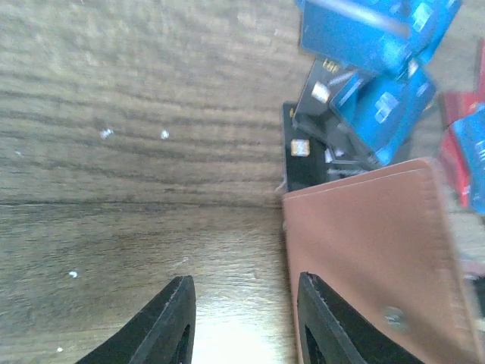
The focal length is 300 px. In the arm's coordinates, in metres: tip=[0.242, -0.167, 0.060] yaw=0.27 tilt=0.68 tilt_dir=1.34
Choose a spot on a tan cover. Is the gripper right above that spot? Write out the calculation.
Tan cover: at (369, 231)
Going straight down, the gripper lands at: (208, 272)
Offset right in the image ≈ 0.045 m
Offset up in the image ≈ 0.020 m
Image right, in the arm's axes = (cos(yaw), sin(yaw)) = (cos(0.27), sin(0.27)) = (0.964, 0.267)
Image up, in the arm's axes = (-sin(yaw), cos(yaw)) = (-0.267, 0.964)
Move = offset right × image right + offset up × image up = 0.045 × (0.964, 0.267) + 0.020 × (-0.267, 0.964) = (0.038, 0.031) m
Target = tip + move = (0.242, -0.167) + (0.038, 0.031) = (0.280, -0.136) m
Distance to move = √(0.038² + 0.031²) = 0.049 m
Lined up (within 0.02 m)? 0.049 ≥ 0.02, so no
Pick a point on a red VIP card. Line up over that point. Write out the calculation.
Red VIP card: at (455, 167)
Going straight down, the gripper lands at: (208, 272)
Offset right in the image ≈ 0.181 m
Offset up in the image ≈ 0.064 m
Image right, in the arm's axes = (cos(yaw), sin(yaw)) = (cos(0.27), sin(0.27)) = (0.964, 0.267)
Image up, in the arm's axes = (-sin(yaw), cos(yaw)) = (-0.267, 0.964)
Move = offset right × image right + offset up × image up = 0.181 × (0.964, 0.267) + 0.064 × (-0.267, 0.964) = (0.157, 0.110) m
Target = tip + move = (0.242, -0.167) + (0.157, 0.110) = (0.399, -0.057) m
Distance to move = √(0.157² + 0.110²) = 0.192 m
Lined up before moving (within 0.02 m)? 0.192 ≥ 0.02, so no
